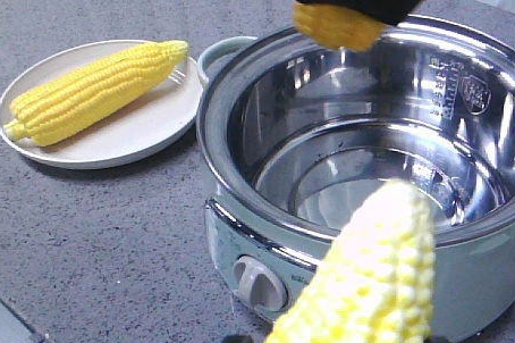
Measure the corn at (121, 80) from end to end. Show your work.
True span ≈ 18.5 cm
Endpoints: (5, 132), (187, 51)
Apparent span = √((187 - 5)² + (132 - 51)²) = 199 px
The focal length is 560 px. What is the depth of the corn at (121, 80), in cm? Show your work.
Distance from the camera = focal length · true span / apparent span = 560 · 18.5 / 199 = 52.1 cm
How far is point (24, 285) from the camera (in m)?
0.445
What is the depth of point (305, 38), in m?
0.434
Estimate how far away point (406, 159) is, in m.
0.483
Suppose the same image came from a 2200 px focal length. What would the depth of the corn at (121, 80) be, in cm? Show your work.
Distance from the camera = focal length · true span / apparent span = 2200 · 18.5 / 199 = 204.5 cm
